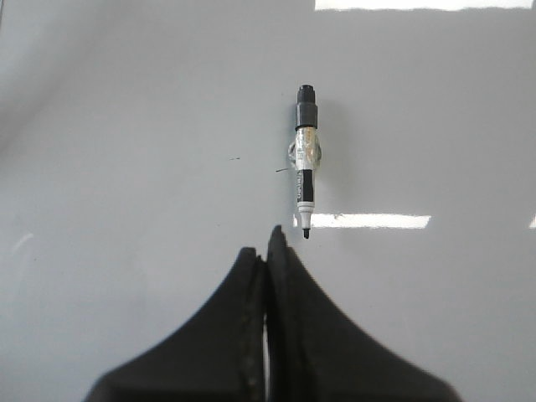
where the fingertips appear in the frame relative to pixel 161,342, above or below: above
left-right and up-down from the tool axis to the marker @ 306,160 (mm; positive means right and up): (35, -32)
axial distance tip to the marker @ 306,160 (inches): 9.3
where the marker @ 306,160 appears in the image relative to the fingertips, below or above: above
